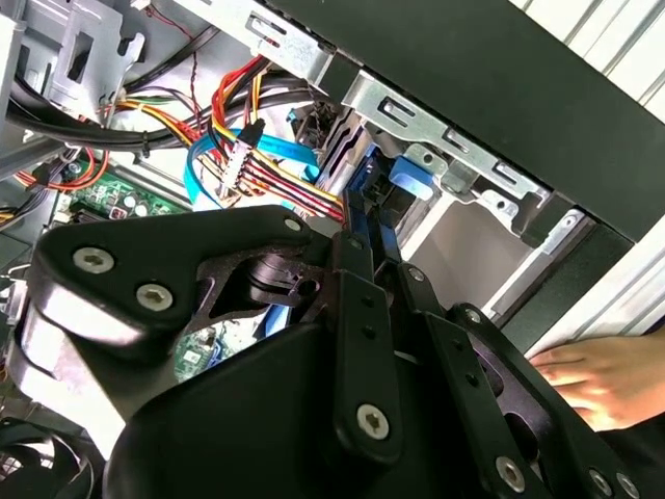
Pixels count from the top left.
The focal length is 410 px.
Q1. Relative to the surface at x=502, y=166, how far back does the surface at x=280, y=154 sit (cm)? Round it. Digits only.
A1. 5

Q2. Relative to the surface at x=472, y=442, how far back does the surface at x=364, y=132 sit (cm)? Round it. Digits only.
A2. 11

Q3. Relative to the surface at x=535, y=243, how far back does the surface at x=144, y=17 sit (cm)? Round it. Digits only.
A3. 11

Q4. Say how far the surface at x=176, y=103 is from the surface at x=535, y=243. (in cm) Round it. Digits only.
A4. 24

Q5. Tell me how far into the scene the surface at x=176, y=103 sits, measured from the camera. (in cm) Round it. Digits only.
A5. 28

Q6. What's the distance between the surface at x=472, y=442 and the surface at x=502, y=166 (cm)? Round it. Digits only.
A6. 10

